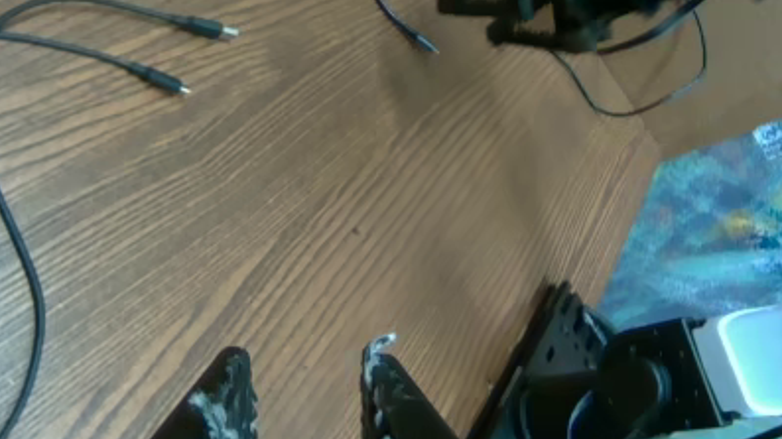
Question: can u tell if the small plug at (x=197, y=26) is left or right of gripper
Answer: left

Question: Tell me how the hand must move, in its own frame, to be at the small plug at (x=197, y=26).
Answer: 8.4 cm to the left, then 4.6 cm down, then 37.8 cm forward

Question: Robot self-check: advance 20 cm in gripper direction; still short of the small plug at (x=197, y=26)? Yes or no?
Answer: yes

